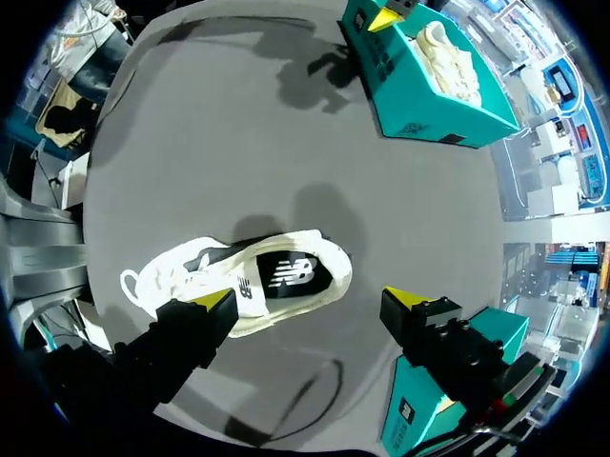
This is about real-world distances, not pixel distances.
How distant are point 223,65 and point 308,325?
482 mm

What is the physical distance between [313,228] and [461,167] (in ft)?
1.13

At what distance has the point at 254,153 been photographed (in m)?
0.28

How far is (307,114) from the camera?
291 millimetres

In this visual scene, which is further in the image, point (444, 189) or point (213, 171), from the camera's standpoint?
point (444, 189)

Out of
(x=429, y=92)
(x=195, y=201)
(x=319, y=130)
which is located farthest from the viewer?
(x=319, y=130)

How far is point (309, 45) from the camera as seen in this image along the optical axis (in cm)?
30.5

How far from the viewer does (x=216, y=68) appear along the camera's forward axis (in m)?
0.28

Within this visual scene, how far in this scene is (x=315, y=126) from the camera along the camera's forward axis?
29.2 cm

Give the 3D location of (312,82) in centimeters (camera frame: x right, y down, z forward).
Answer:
(0.5, -24.2, 29.7)

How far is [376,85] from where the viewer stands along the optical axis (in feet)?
0.93

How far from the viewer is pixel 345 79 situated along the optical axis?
306mm

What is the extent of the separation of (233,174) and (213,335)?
0.24m

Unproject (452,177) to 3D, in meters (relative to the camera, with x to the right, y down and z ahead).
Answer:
(0.282, -0.083, 0.321)

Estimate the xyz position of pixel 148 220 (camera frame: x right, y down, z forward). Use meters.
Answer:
(-0.255, 0.002, 0.246)

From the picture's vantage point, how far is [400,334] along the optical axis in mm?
74

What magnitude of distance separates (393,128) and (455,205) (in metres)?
0.19

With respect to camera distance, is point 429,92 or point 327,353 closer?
point 429,92

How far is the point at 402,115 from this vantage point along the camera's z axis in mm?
246

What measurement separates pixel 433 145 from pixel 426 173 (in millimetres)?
69

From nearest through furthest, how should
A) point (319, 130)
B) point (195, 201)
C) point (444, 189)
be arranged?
point (195, 201) → point (319, 130) → point (444, 189)

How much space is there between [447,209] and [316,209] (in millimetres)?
249

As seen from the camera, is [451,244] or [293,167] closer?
[293,167]
